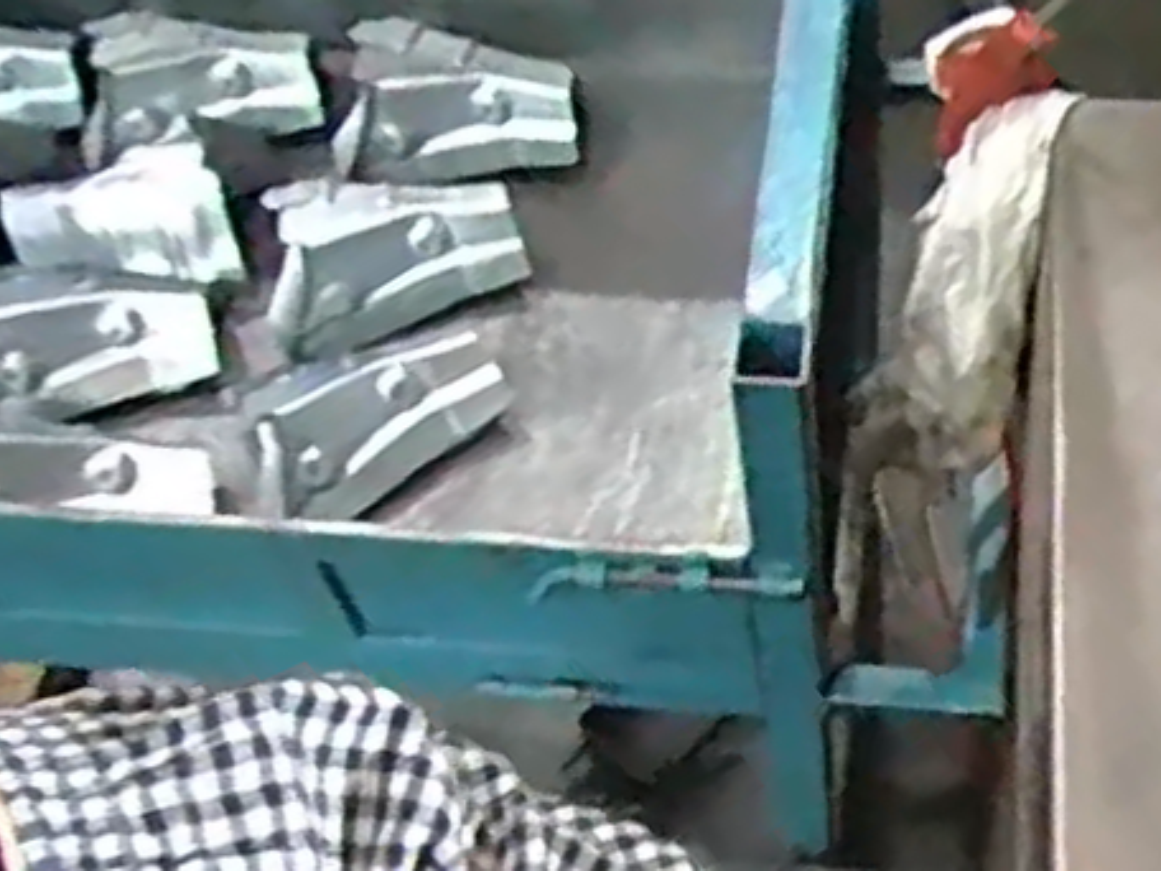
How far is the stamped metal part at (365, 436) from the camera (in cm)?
124.3
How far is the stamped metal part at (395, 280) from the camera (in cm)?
132.7
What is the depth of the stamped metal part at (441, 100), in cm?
139.9
